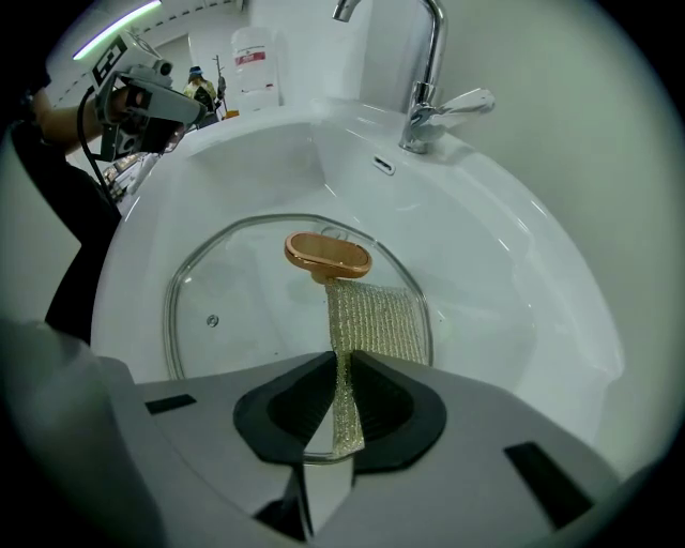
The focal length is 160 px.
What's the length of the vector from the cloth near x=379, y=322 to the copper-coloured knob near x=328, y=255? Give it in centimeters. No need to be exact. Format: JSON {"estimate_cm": 7}
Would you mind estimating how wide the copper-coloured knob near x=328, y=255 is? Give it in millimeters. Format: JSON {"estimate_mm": 41}
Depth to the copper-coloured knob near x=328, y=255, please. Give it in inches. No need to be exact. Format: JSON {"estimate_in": 5}
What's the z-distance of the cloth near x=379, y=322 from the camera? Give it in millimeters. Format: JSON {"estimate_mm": 127}
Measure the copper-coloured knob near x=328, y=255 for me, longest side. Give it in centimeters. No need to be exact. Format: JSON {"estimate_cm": 7}
